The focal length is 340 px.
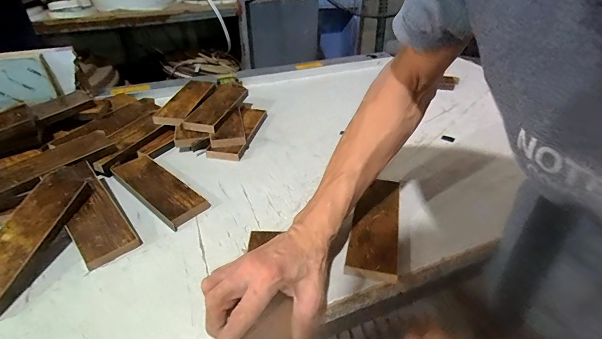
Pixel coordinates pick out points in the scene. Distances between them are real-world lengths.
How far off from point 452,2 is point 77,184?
18.61 inches

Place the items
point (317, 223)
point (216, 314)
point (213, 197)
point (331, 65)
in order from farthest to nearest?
point (331, 65), point (213, 197), point (317, 223), point (216, 314)

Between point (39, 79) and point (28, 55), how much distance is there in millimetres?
45

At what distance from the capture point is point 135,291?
377 mm

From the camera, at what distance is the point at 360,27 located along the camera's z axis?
2729 millimetres

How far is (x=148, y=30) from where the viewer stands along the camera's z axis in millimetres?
2052

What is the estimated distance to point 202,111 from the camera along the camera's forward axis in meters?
0.639

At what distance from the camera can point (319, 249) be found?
1.146 ft

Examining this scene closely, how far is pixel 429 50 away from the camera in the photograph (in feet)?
1.054

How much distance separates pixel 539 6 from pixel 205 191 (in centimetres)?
44.1

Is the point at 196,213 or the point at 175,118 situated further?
the point at 175,118

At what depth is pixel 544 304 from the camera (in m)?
0.310

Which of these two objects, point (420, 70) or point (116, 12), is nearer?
point (420, 70)

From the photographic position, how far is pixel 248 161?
22.88 inches

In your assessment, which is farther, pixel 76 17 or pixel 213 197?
pixel 76 17

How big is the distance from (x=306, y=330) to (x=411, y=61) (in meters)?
0.298

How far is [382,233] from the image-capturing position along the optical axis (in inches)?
16.60

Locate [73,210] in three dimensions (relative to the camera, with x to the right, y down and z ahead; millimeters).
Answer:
(-282, 50, 420)

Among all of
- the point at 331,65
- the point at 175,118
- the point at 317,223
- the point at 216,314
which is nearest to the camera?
the point at 216,314

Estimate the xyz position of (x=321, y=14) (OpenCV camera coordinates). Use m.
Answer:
(0.141, -1.083, 2.379)

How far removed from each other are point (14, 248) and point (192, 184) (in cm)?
21.8

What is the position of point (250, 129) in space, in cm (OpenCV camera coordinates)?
(-9.4, -7.4, 63.5)

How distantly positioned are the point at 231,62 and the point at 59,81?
1524 millimetres
